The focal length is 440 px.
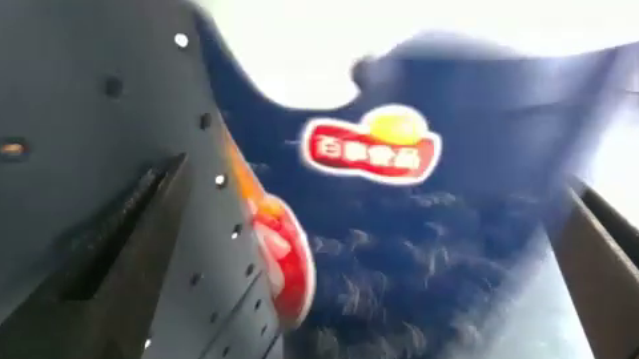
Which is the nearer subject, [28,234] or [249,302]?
[28,234]

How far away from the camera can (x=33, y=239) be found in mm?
89

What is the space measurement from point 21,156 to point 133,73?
0.031m

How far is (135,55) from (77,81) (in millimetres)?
16

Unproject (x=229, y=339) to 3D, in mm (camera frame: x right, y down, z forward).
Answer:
(-37, 66, 176)

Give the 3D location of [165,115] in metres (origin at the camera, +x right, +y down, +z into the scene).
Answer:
(-0.040, -0.017, 0.114)

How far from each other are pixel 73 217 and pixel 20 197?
0.045 ft

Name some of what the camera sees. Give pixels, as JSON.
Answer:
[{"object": "can", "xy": [421, 234]}]

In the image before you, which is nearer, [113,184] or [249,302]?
[113,184]

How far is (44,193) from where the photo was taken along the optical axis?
89 mm

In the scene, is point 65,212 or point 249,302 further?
point 249,302

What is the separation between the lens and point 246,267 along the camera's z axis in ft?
0.569

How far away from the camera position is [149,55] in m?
0.104

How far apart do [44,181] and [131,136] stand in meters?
0.023

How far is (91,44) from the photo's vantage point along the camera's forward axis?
90mm

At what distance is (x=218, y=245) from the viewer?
0.496 feet

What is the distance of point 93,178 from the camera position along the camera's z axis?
0.324 ft

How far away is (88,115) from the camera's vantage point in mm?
94
